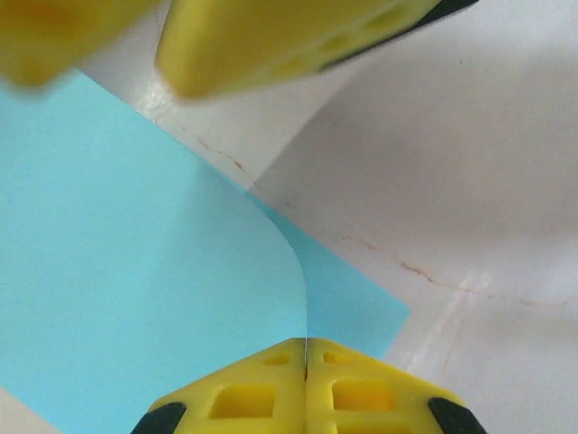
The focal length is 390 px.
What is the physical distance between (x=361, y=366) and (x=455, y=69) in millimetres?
137

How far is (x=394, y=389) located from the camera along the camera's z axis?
6.7 cm

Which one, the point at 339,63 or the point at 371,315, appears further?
the point at 371,315

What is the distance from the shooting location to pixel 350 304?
0.468 feet

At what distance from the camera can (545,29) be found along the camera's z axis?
167 mm

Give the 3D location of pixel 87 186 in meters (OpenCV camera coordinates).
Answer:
(-0.073, -0.011, 0.144)

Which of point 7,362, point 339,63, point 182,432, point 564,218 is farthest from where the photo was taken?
point 564,218

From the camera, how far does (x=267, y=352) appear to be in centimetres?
8.3

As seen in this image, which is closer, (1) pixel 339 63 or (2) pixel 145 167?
(1) pixel 339 63

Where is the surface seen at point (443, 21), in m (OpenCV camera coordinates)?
(0.066, -0.084, 0.164)

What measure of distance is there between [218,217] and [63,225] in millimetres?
55

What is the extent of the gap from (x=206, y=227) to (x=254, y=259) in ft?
0.070

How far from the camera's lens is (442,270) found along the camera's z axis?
14.7 cm

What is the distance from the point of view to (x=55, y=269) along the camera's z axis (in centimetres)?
13.8

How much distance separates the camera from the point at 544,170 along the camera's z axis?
156 millimetres

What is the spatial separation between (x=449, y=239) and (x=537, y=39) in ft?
0.330

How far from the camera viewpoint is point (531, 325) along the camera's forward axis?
0.145 meters

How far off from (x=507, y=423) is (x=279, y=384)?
0.115 metres

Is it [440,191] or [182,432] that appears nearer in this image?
[182,432]

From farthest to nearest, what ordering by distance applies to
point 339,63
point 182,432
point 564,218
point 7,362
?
point 564,218 → point 7,362 → point 339,63 → point 182,432

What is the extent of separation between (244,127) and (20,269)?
0.308 feet

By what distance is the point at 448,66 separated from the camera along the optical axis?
16.1 cm

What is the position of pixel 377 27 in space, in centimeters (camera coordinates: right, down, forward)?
(1.8, -3.8, 7.7)
